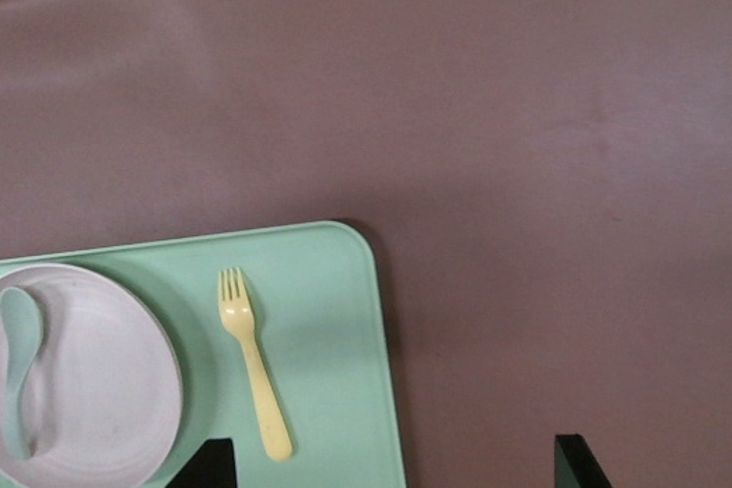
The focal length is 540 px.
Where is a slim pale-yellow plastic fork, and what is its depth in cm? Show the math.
Pixel: (234, 304)
Opposite edges: (223, 270), (279, 460)
Span in pixels = sqrt((279 - 223)^2 + (460 - 270)^2) = 198 px
Actual span: about 16.0 cm
Distance = focal length * actual span / span in pixels = 540 * 16.0 / 198 = 43.6 cm
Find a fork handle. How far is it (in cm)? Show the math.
Pixel: (275, 432)
Opposite edges: (243, 341), (282, 459)
Span in pixels = sqrt((282 - 243)^2 + (459 - 341)^2) = 124 px
Actual span: about 10.2 cm
Distance = focal length * actual span / span in pixels = 540 * 10.2 / 124 = 44.4 cm
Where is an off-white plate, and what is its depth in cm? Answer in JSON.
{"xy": [102, 390], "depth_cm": 44.7}
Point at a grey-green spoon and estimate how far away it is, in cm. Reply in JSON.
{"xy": [18, 311], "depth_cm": 42.3}
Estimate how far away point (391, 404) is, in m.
0.415
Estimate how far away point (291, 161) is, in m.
0.404
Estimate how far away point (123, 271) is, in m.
0.431
